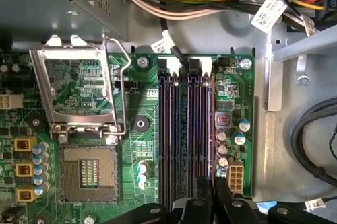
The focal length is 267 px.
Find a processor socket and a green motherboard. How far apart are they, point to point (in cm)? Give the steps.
Processor socket: at (88, 172), depth ≈ 19.2 cm
Green motherboard: at (146, 145), depth ≈ 19.2 cm
Gap across the image ≈ 4.7 cm
Depth gap = 19.2 − 19.2 = 0.0 cm
Straight-line distance = √(gap across the image² + depth gap²) = √(4.7² + 0.0²) = 4.7 cm
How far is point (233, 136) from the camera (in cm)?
18.8
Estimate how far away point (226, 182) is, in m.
0.158
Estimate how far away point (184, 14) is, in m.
0.185
